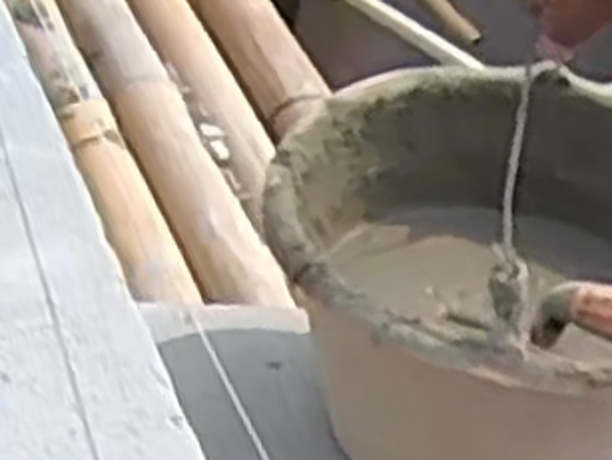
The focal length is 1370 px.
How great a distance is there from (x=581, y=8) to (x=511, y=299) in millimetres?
152

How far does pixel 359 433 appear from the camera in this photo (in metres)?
0.799

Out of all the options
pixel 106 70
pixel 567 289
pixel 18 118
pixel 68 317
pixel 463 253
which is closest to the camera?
pixel 68 317

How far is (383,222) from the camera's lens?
89.4 cm

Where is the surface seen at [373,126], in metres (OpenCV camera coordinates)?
(0.042, -0.065, 0.867)

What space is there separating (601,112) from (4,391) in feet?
1.622

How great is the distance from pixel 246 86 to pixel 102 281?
2.947ft

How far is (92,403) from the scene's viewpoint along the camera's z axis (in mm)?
474

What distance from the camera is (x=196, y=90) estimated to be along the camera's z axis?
4.581ft

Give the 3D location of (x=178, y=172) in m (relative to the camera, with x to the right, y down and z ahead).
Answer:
(-0.120, -0.054, 1.282)

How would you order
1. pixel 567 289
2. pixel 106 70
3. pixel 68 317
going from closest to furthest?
pixel 68 317 → pixel 567 289 → pixel 106 70

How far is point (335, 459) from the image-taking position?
895mm

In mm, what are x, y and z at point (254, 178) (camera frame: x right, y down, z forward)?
(-49, -49, 1308)

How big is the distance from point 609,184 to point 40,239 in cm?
45.6

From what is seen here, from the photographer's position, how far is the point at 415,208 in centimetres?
90.0

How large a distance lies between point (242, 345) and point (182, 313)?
0.050 metres

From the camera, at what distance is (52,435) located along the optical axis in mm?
462

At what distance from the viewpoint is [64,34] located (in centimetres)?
143.1

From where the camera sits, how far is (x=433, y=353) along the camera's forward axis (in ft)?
2.315

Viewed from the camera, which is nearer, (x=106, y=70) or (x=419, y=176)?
(x=419, y=176)

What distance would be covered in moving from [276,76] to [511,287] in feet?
2.508

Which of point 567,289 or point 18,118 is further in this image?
point 567,289

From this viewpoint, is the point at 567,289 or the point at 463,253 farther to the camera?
the point at 463,253
